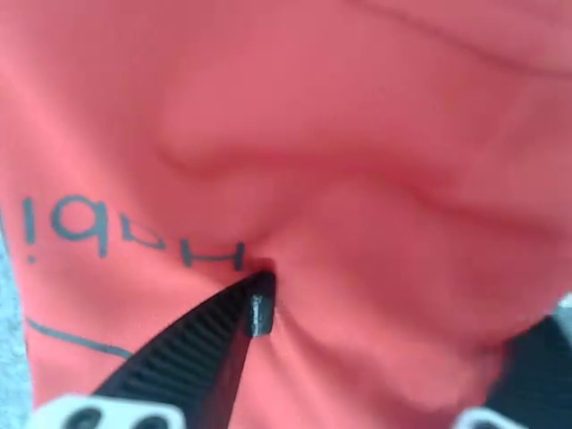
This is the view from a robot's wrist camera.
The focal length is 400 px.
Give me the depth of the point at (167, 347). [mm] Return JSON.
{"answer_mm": 93}
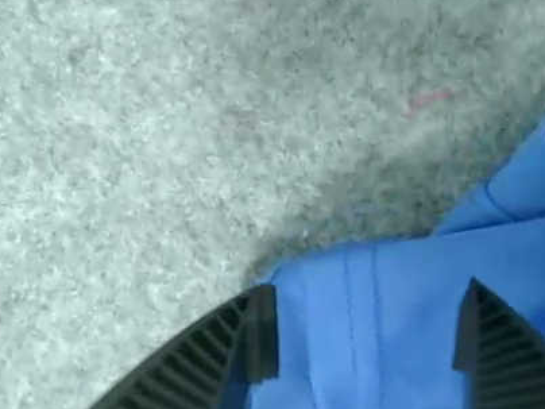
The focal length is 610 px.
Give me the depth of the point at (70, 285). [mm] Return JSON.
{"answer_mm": 200}
